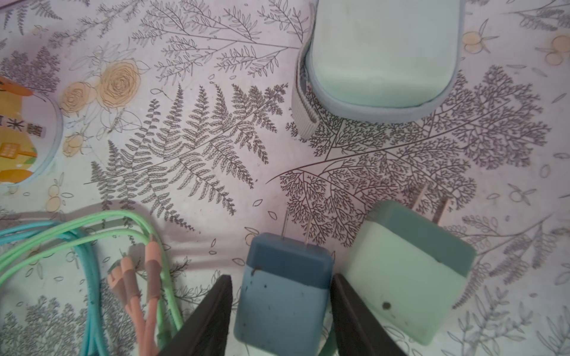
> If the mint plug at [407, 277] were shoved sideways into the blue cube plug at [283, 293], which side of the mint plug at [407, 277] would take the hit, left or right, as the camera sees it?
Left
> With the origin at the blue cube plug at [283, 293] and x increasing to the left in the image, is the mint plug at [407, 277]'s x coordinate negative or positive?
Negative
